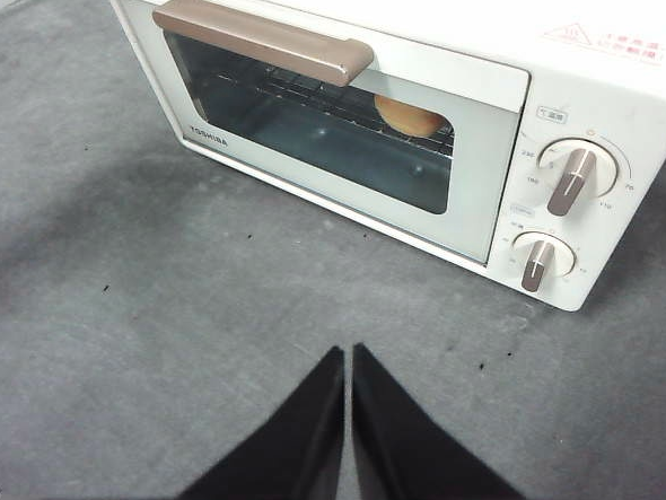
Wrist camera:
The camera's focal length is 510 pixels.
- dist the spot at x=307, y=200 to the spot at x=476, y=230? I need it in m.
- ~0.157 meters
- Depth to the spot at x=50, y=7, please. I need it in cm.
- Depth: 69.8 centimeters.
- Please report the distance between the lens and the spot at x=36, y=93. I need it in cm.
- 58.8 centimeters, roughly.
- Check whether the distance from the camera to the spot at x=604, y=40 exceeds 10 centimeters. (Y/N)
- Y
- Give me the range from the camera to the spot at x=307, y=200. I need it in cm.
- It's 43.4 centimeters away.
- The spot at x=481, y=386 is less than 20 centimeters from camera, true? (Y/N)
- N
